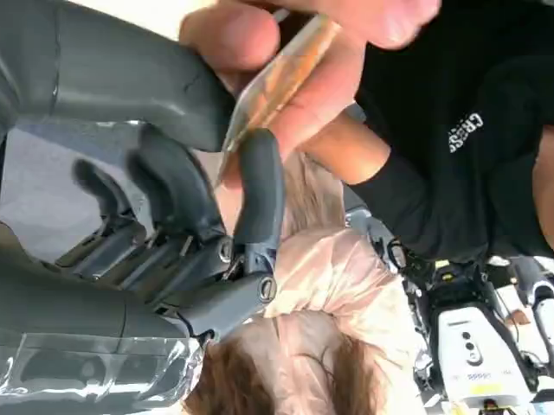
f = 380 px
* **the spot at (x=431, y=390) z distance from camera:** 1.7 m.
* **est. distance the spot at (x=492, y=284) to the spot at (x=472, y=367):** 0.4 m.
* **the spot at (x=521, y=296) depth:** 1.7 m.
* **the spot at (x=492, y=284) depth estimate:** 1.8 m.
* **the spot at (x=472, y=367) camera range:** 1.6 m.
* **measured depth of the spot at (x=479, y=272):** 1.8 m.
